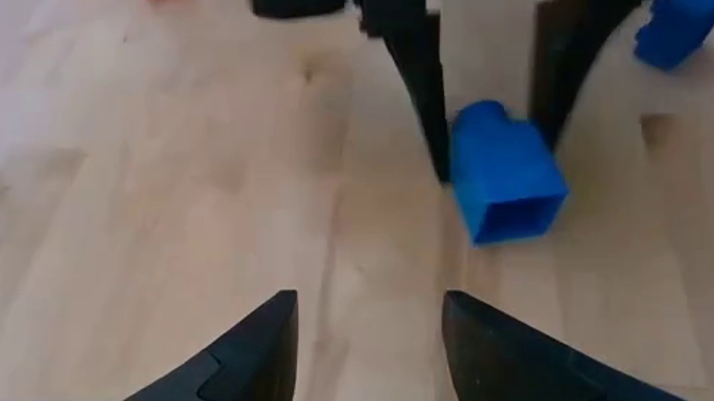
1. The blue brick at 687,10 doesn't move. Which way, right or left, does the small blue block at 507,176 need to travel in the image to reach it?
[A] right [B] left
A
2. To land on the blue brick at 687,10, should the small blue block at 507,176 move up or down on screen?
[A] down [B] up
B
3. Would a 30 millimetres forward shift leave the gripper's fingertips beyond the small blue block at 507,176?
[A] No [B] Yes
A
